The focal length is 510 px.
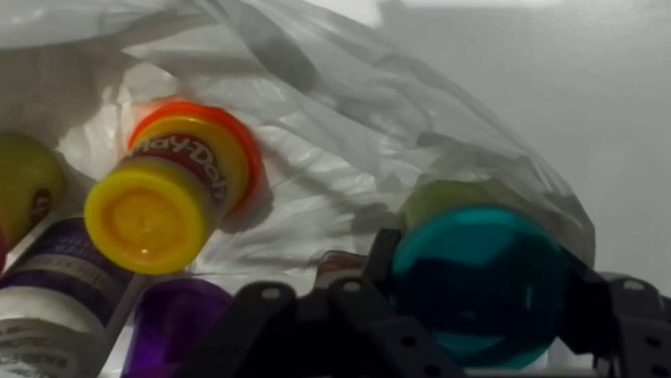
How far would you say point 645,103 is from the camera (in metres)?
0.194

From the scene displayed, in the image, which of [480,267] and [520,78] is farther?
[520,78]

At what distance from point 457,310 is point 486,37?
0.103m

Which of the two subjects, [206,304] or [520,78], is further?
[206,304]

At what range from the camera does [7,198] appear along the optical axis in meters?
0.187

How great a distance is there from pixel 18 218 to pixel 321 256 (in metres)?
0.116

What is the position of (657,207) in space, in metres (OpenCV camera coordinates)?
(0.141, 0.008, 0.214)

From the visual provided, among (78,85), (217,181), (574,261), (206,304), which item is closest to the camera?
(574,261)

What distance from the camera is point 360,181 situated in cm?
21.0

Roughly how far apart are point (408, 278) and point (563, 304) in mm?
46

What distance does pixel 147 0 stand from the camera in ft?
0.443

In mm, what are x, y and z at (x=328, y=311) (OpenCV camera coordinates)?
(-2, 28, 119)

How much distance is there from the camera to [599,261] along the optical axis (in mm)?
229

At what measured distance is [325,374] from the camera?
120 millimetres

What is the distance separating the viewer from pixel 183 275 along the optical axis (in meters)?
0.236

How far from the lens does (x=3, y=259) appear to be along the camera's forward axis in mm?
183

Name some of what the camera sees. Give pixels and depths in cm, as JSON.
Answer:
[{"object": "teal-lidded green tub", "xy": [481, 247], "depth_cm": 14.2}]

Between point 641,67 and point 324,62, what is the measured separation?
12.7cm
